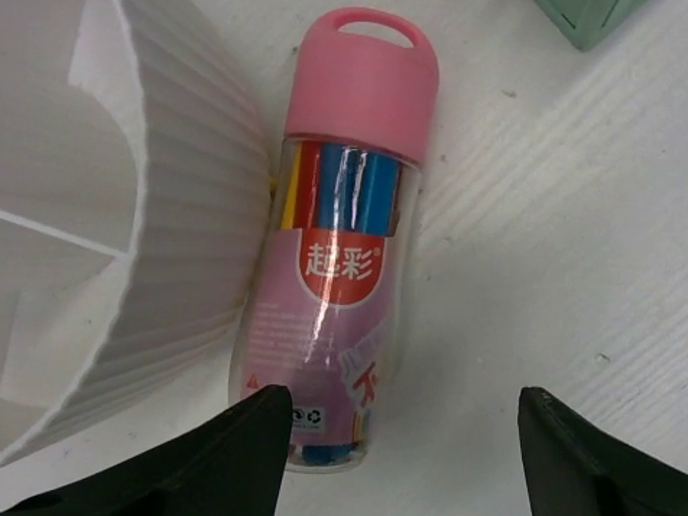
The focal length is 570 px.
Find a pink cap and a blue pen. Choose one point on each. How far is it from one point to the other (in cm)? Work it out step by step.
Pink cap: at (364, 90), depth ≈ 14.9 cm
Blue pen: at (380, 172), depth ≈ 15.4 cm
Gap across the image ≈ 2.1 cm
Depth gap = 15.4 - 14.9 = 0.5 cm
Distance = sqrt(gap across the image^2 + depth gap^2) = sqrt(2.1^2 + 0.5^2) = 2.2 cm
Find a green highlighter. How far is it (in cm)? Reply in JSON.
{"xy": [586, 9], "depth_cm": 15.6}
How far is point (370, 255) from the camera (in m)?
0.15
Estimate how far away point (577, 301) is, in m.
0.19
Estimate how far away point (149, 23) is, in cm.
10.5
